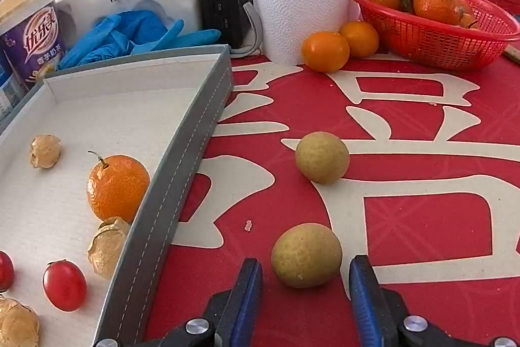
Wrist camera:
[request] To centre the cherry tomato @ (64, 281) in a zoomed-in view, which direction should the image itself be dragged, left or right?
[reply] right
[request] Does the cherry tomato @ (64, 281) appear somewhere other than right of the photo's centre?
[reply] yes
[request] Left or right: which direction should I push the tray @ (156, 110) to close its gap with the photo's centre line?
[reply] right
